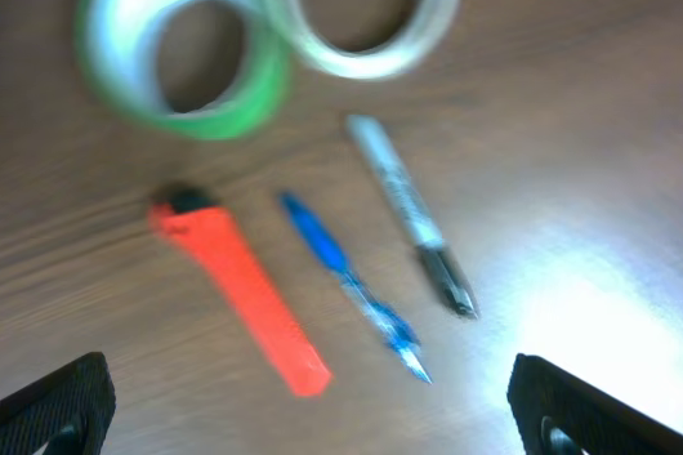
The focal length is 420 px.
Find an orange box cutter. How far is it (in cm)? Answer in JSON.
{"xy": [196, 223], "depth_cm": 24.1}
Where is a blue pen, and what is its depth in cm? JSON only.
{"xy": [393, 328], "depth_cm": 25.7}
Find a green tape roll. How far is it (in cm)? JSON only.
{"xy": [125, 17], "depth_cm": 21.2}
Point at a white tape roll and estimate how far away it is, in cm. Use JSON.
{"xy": [379, 62], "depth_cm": 23.4}
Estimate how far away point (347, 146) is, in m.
0.250
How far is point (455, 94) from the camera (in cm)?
24.6
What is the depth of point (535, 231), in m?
0.253
